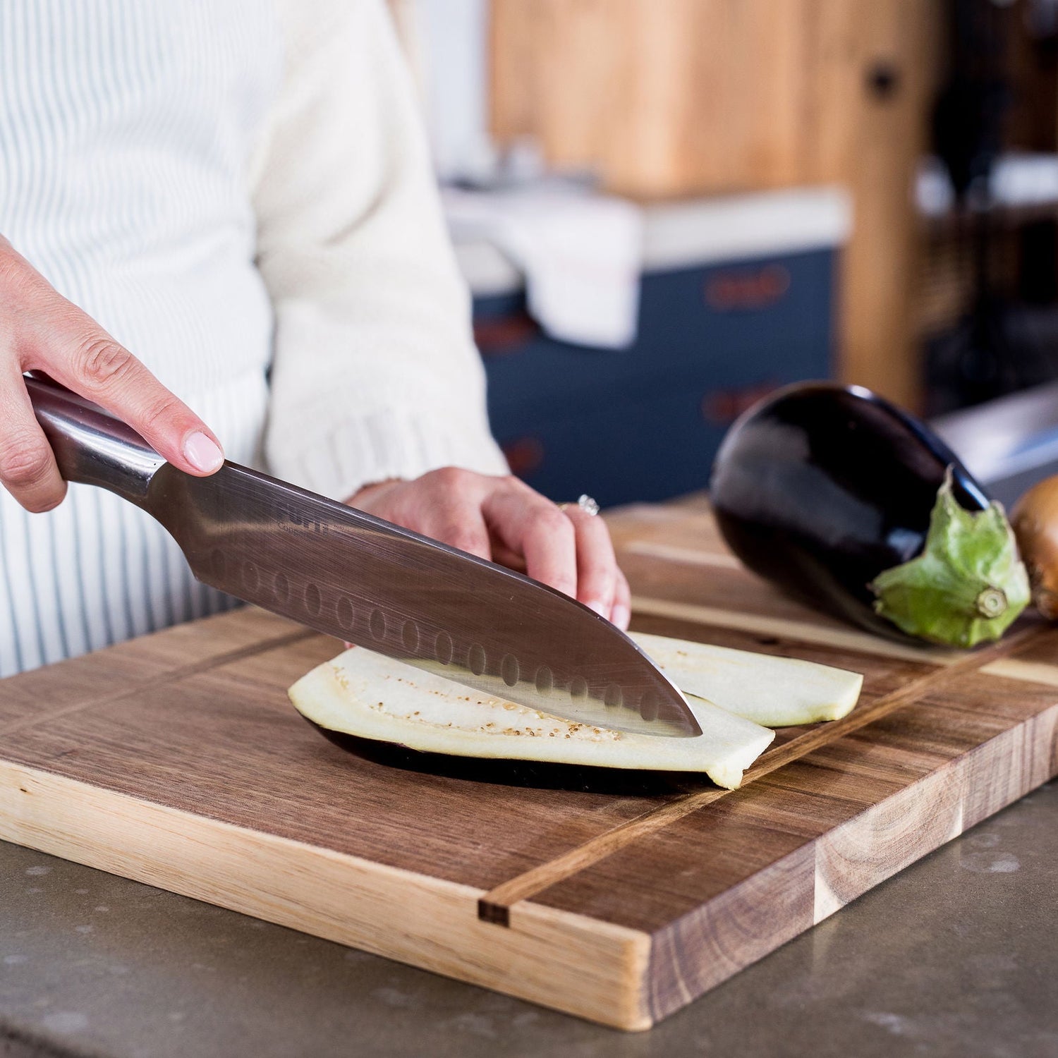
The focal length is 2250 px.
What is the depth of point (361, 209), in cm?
98.0
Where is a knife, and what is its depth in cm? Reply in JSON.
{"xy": [374, 578], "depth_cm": 71.9}
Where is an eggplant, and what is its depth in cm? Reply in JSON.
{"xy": [865, 518], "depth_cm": 82.3}
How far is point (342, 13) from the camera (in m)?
0.946
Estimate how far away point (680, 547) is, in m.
0.976
